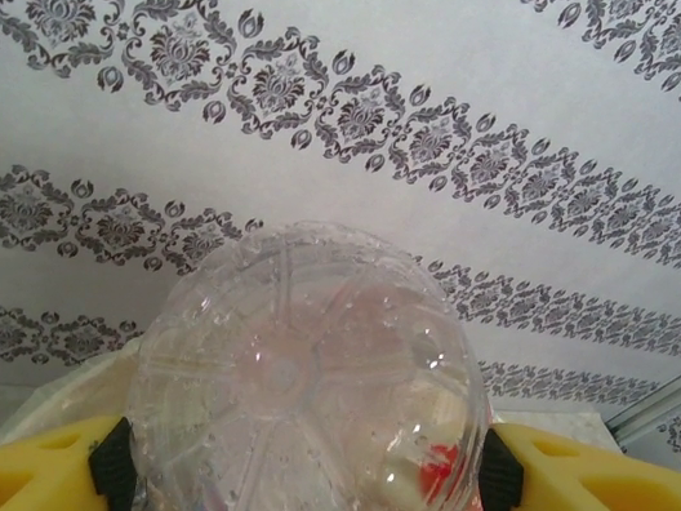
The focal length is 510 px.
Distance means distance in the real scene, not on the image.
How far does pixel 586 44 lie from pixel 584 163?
0.360 ft

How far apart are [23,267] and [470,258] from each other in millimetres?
366

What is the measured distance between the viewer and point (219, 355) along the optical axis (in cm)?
10.6

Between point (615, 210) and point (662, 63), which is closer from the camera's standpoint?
point (662, 63)

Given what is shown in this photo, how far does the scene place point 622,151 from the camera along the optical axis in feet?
1.39

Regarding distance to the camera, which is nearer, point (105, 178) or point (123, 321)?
point (105, 178)

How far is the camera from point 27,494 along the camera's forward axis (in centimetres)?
6.1

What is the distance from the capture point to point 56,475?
6.6 cm

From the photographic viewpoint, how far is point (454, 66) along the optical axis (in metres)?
0.32

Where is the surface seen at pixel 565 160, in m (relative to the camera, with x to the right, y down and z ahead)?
(0.177, -0.075, 0.413)

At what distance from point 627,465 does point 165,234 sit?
0.33m

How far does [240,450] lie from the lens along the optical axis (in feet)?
0.32

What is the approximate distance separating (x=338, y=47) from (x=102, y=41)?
0.13m

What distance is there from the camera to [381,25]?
0.29 metres

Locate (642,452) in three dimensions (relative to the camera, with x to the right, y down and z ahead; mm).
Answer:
(507, 331, 880)

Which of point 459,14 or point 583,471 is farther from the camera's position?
point 459,14

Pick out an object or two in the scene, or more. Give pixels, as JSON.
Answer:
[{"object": "clear bottle", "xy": [306, 373]}]

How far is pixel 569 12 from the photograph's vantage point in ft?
1.04
